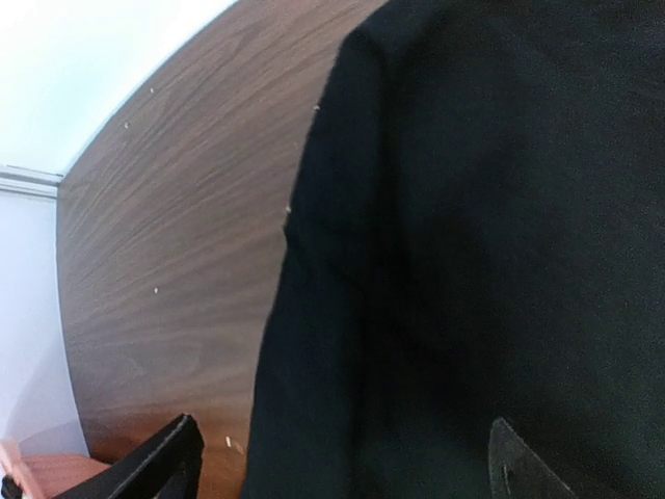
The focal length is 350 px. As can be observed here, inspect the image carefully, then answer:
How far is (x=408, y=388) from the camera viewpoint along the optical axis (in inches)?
5.27

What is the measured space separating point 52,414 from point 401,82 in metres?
0.460

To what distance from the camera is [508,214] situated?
0.396 feet

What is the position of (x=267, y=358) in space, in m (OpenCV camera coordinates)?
(-0.036, 0.048, 0.166)

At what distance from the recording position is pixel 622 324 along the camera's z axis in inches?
3.85

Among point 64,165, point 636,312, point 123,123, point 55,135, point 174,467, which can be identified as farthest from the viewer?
point 64,165

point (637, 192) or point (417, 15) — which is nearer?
point (637, 192)

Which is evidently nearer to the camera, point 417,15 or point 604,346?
point 604,346

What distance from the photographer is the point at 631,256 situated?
9.8cm

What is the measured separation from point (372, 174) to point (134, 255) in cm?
19.2

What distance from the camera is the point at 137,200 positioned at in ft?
0.768

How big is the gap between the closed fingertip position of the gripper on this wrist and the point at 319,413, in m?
0.060

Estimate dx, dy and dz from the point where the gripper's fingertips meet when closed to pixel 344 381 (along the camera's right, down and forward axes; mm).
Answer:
(0, -1, 53)

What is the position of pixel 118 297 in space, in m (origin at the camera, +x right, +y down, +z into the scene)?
(-0.178, 0.030, 0.241)

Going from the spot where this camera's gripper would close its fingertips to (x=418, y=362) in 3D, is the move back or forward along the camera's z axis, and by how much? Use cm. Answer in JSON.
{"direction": "forward", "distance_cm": 4.0}

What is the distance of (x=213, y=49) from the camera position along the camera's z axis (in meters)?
0.207

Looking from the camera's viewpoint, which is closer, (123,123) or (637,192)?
(637,192)

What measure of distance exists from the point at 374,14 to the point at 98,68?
268mm

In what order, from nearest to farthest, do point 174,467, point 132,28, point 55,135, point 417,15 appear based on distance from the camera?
1. point 174,467
2. point 417,15
3. point 132,28
4. point 55,135

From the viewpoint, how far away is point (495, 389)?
11.9 centimetres

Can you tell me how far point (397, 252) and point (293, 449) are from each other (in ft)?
0.354

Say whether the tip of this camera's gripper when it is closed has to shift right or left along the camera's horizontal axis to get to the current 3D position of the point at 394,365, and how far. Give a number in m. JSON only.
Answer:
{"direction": "right", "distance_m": 0.021}

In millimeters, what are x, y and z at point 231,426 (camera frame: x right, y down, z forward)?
(-63, 95, 179)

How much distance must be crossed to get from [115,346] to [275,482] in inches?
7.13

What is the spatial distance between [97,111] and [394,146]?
343 mm

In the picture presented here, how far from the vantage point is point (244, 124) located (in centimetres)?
18.4

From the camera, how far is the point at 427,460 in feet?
0.422
